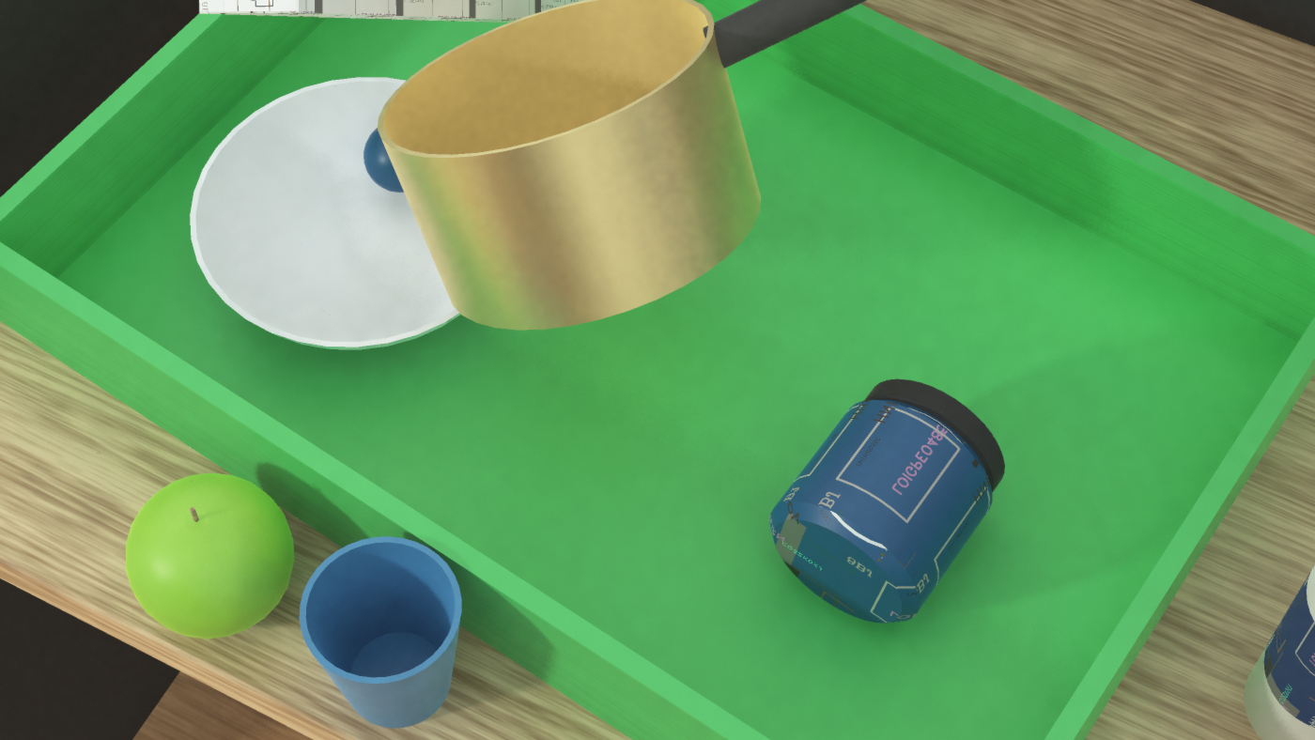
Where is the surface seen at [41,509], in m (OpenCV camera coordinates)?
(-0.315, 0.071, 1.071)

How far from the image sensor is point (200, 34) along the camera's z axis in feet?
3.748

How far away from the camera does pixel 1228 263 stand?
3.648 ft

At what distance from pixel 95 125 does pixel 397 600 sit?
31.2 centimetres

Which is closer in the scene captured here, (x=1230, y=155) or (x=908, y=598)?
(x=908, y=598)

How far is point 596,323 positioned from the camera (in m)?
1.129

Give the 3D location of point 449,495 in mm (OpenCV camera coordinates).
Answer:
(-107, 64, 1073)

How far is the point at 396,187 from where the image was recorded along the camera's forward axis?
45.05 inches

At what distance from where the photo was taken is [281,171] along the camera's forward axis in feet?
3.812

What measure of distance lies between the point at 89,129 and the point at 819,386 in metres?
0.409

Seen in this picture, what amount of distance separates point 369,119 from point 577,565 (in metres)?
0.293

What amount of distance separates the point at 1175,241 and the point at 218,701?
3.245 ft

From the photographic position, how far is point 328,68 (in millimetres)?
1223

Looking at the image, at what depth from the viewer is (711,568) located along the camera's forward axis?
41.38 inches

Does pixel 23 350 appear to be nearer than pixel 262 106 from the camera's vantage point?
Yes

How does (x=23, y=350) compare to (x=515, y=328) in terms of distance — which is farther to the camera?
(x=23, y=350)

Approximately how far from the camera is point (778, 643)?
102.9 cm
